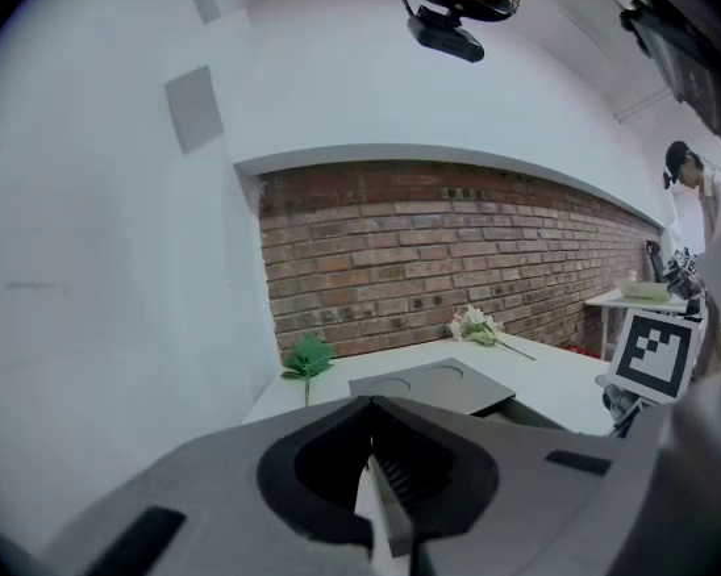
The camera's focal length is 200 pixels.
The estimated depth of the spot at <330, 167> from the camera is 684 mm.
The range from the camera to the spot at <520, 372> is 349 mm.
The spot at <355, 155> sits 603 mm from the camera.
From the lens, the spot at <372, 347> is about 676 mm away.
